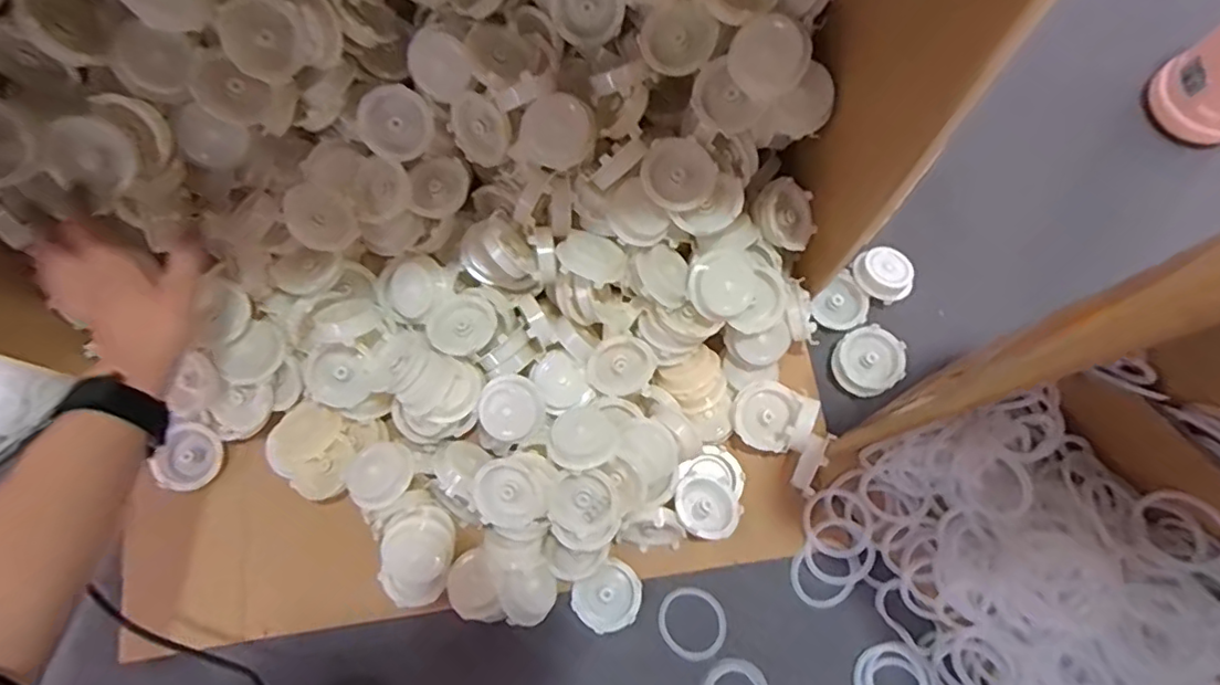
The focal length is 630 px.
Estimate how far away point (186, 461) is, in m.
0.554
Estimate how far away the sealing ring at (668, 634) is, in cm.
54.1
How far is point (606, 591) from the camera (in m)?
0.532
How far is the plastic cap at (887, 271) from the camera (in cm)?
60.6
